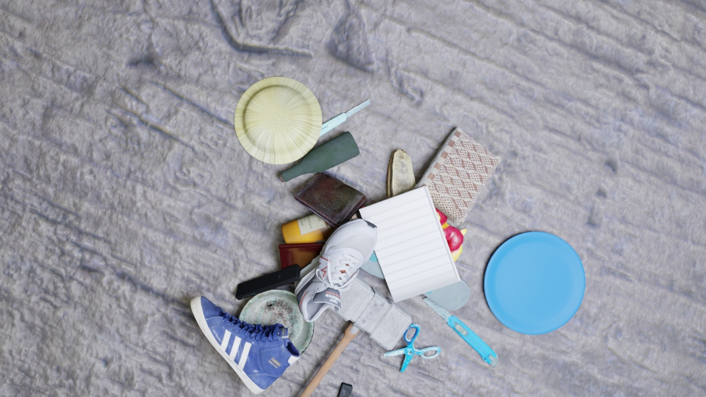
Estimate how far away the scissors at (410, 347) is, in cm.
107.3
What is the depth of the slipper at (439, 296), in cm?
106.4
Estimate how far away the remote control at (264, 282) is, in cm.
103.9
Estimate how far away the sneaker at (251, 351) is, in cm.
99.5
